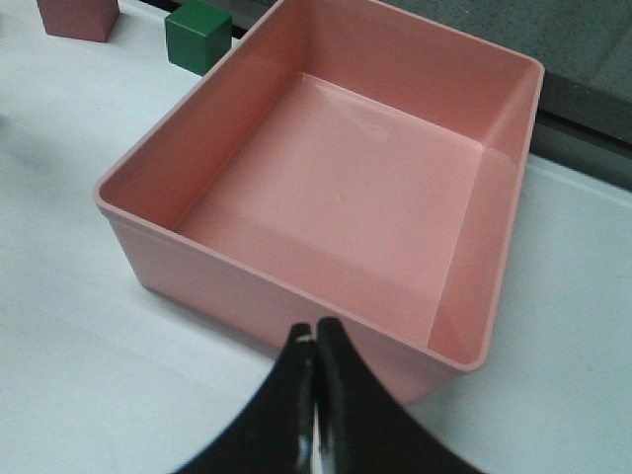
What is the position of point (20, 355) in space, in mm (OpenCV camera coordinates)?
(-189, 83, 316)

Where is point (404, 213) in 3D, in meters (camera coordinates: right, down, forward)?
(0.083, -0.011, 0.440)

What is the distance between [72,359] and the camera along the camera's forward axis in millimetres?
320

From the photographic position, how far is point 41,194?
1.288 ft

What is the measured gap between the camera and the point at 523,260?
1.424 feet

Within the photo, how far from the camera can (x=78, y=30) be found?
503 millimetres

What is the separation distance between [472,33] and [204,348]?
15.18 inches

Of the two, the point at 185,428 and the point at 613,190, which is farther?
the point at 613,190

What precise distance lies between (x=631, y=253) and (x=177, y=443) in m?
0.428

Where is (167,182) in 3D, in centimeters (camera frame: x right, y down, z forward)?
(-10.5, -3.1, 35.2)

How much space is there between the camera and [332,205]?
0.431 metres

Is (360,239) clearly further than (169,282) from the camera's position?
Yes

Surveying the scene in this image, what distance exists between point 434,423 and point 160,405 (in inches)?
7.20

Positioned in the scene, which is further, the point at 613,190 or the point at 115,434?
the point at 613,190

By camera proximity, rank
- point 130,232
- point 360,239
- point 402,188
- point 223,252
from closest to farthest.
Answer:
point 130,232, point 223,252, point 360,239, point 402,188

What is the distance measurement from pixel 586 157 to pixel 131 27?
50.5 cm

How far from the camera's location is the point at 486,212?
0.383m

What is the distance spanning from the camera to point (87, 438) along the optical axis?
11.58 inches

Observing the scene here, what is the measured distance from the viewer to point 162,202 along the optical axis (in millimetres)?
357

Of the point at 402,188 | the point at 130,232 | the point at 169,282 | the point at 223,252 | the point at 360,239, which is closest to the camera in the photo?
the point at 130,232

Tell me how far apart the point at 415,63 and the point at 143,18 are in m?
0.308

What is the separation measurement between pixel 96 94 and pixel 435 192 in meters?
0.338

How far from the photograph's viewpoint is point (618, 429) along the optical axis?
1.162 ft
